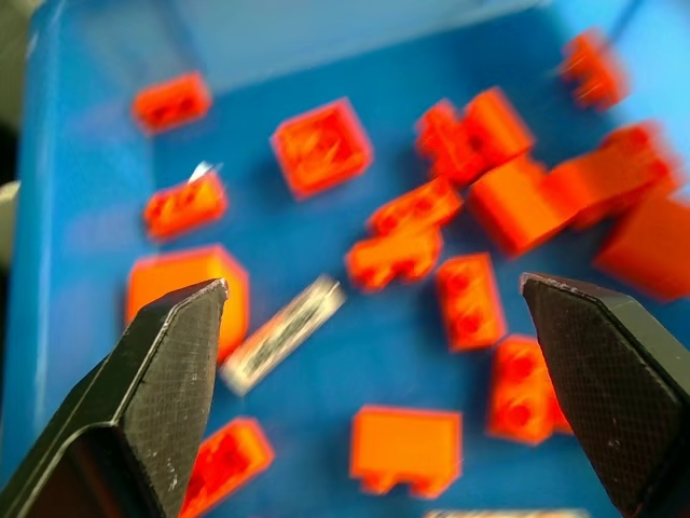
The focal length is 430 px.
Operator: Set the gripper width for the battery: how wide is it, in centimeters?
Robot: 1.4 cm
Operator: Along its longest axis, how long is the battery?
[A] 9.0 cm
[B] 5.7 cm
Robot: [B] 5.7 cm
